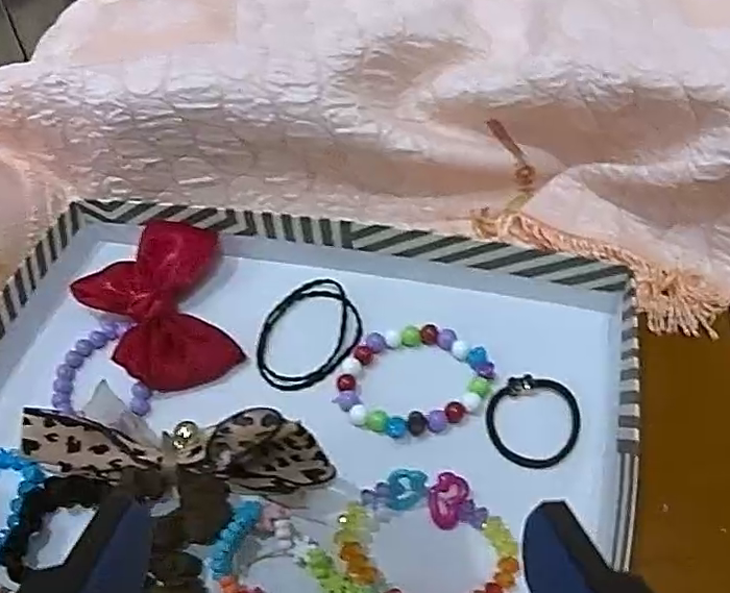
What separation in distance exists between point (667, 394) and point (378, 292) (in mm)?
160

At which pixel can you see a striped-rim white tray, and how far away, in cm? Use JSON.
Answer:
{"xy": [631, 379], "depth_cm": 25.7}

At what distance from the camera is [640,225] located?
34.9 centimetres

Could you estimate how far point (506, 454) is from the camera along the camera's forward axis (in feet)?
0.89

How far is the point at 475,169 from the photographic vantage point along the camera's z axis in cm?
36.6

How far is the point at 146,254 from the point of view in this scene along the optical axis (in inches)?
13.53

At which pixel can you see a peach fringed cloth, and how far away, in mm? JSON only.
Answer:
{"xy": [464, 77], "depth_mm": 353}

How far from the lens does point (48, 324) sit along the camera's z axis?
0.35 metres

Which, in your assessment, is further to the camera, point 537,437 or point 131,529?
point 537,437

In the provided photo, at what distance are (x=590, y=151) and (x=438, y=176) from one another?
0.09m

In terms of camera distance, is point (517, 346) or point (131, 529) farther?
point (517, 346)

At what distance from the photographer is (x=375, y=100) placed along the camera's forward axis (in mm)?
354

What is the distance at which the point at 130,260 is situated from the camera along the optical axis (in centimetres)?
35.0

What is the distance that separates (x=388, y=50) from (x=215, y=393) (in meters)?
0.21

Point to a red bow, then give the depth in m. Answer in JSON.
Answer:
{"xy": [162, 306], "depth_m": 0.327}

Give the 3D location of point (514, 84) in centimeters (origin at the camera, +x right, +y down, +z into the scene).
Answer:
(8.3, -11.7, 33.2)

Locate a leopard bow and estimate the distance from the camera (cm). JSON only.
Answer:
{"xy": [183, 447], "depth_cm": 27.2}

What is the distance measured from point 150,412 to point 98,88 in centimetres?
19.0

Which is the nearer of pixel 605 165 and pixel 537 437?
pixel 537 437

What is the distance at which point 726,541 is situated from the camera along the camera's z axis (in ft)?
0.77

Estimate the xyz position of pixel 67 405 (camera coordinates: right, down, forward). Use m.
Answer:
(-0.154, 0.055, 0.303)
